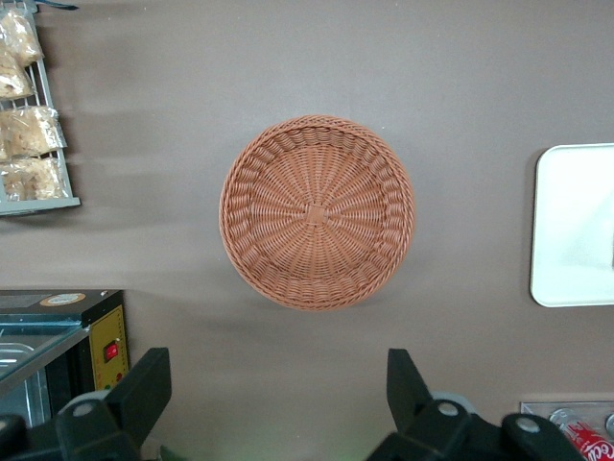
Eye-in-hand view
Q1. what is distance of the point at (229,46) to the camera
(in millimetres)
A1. About 576 mm.

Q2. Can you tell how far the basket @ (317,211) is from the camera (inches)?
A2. Approximately 23.6 in.

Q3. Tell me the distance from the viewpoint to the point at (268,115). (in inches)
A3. 23.2 in, roughly.

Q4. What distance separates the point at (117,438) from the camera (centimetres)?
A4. That's 8.8 cm.

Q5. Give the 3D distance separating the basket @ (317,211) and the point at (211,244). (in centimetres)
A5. My estimate is 18.6 cm.

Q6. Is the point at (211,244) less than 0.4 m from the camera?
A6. Nope.

